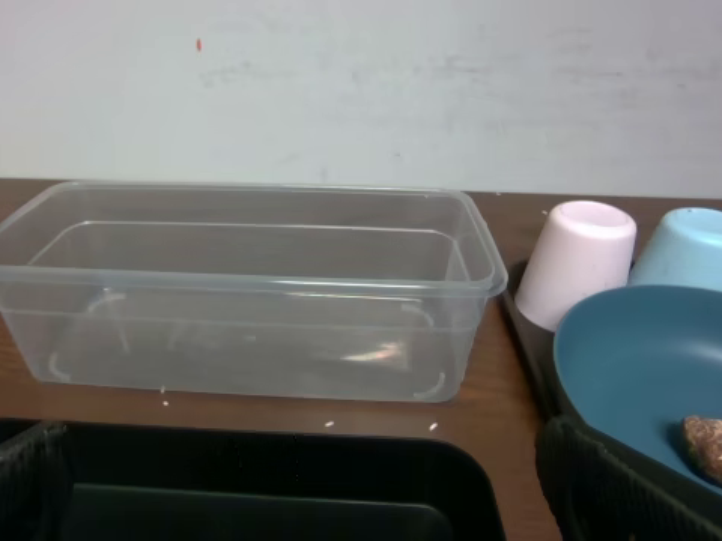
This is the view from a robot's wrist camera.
Relative to my fingers, the blue plate at (x=670, y=352) is on my right.
Moving straight along its axis, the tool tip reaches the level of the blue plate at (x=670, y=352) after 199 millimeters.
